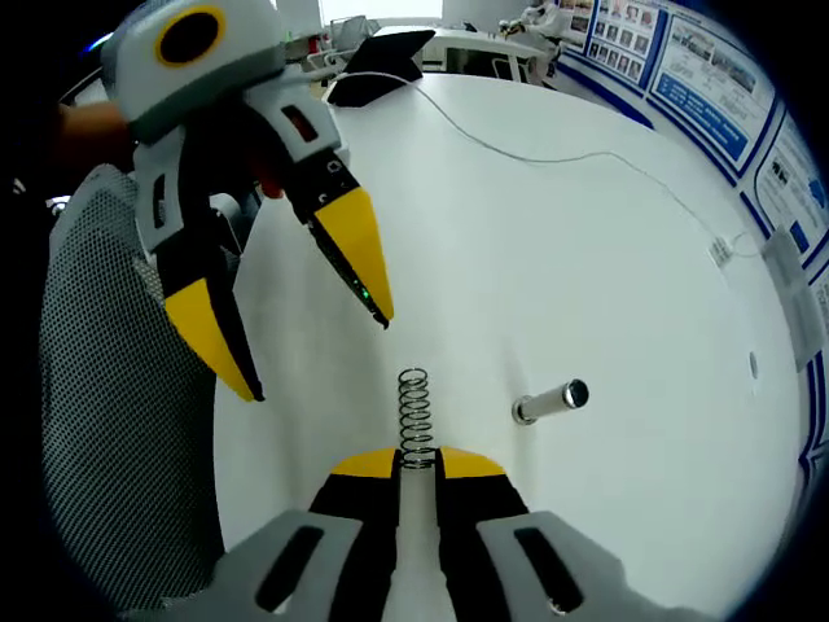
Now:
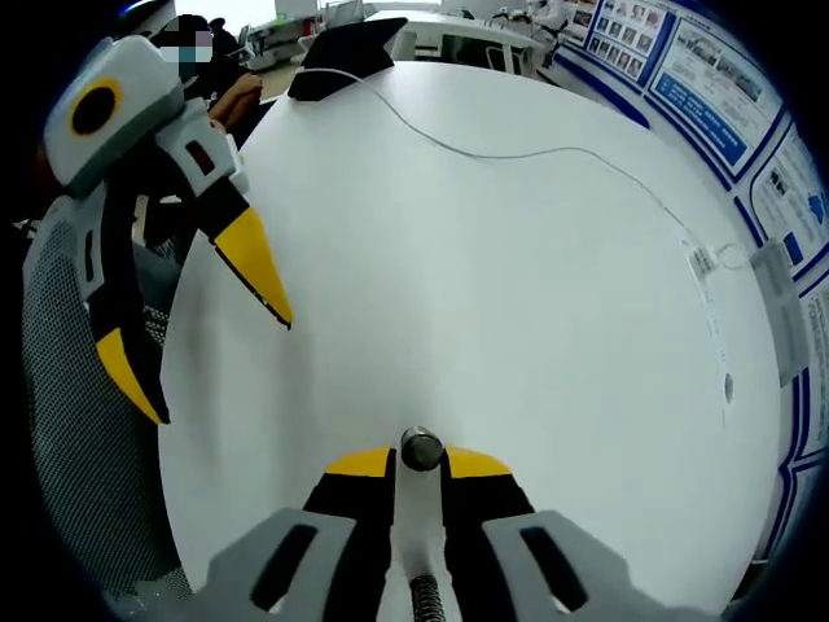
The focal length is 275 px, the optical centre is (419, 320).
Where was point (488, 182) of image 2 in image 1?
[539, 181]
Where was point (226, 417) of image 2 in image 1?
[299, 402]
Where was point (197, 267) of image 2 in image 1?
[260, 249]
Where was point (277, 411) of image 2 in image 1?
[366, 390]
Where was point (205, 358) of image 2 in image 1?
[272, 339]
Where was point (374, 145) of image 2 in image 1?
[430, 146]
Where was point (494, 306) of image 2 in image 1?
[564, 286]
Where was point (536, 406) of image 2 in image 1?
[609, 374]
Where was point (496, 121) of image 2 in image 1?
[533, 128]
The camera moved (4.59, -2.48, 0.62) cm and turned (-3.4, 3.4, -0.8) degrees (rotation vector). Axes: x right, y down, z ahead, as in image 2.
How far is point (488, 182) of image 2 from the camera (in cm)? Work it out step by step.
In image 1: (539, 181)
Lens distortion: too large to triangulate
Estimated depth ≈ 22.5 cm
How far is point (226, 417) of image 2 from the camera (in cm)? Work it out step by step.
In image 1: (299, 402)
Lens distortion: too large to triangulate
Estimated depth ≈ 13.7 cm
